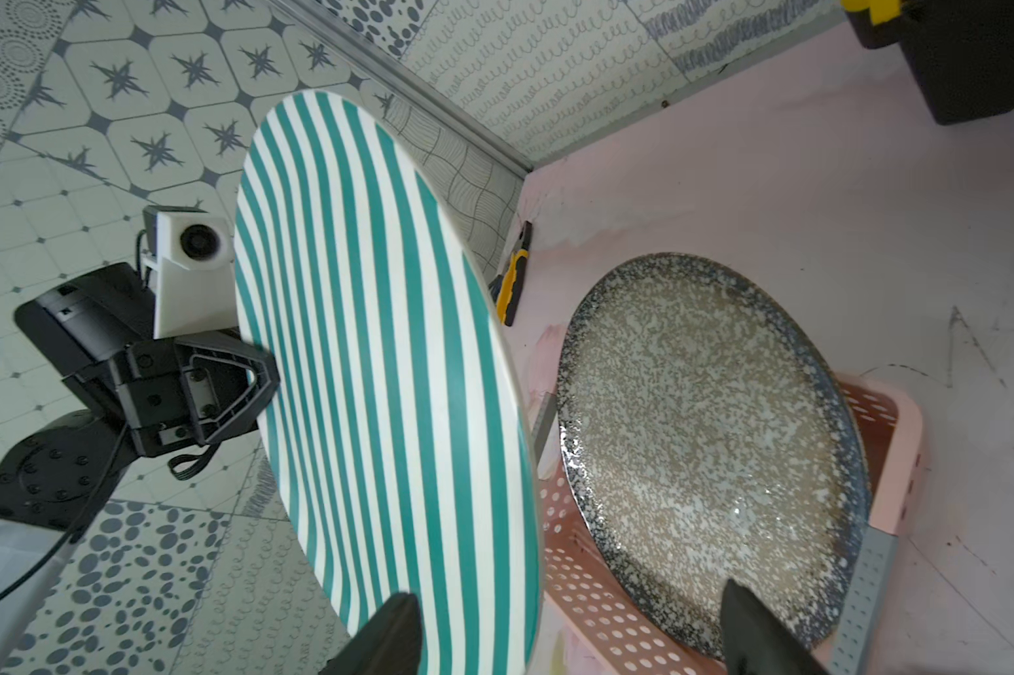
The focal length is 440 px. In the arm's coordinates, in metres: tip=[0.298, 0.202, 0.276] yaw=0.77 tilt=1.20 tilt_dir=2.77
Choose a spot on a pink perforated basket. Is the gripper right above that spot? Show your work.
Pink perforated basket: pixel (643, 659)
Where the gripper would land: (851, 638)
Gap right in the picture ≈ -0.150 m
Gap up in the picture ≈ -0.010 m
Picture right, in the arm's axes = (cos(yaw), sin(yaw)) = (cos(0.77), sin(0.77)) = (0.718, 0.696)
Picture up, in the arm's axes = (-sin(yaw), cos(yaw)) = (-0.696, 0.718)
Move = gap right × picture right + gap up × picture up = -0.150 × (0.718, 0.696) + (-0.010) × (-0.696, 0.718) = (-0.101, -0.112) m
Goal = tip + move = (0.298, 0.202) + (-0.101, -0.112) = (0.197, 0.090) m
Length of the move = √((-0.101)² + (-0.112)²) = 0.151 m
Lined up (within 0.02 m)? 0.151 ≥ 0.02, so no
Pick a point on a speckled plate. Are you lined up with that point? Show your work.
Speckled plate: pixel (703, 442)
Where the gripper would land: (851, 638)
Gap right in the picture ≈ -0.073 m
Gap up in the picture ≈ 0.117 m
Picture right, in the arm's axes = (cos(yaw), sin(yaw)) = (cos(0.77), sin(0.77)) = (0.718, 0.696)
Picture up, in the arm's axes = (-sin(yaw), cos(yaw)) = (-0.696, 0.718)
Move = gap right × picture right + gap up × picture up = -0.073 × (0.718, 0.696) + 0.117 × (-0.696, 0.718) = (-0.134, 0.033) m
Goal = tip + move = (0.298, 0.202) + (-0.134, 0.033) = (0.164, 0.235) m
Length of the move = √((-0.134)² + 0.033²) = 0.138 m
Lined up (within 0.02 m)? 0.138 ≥ 0.02, so no
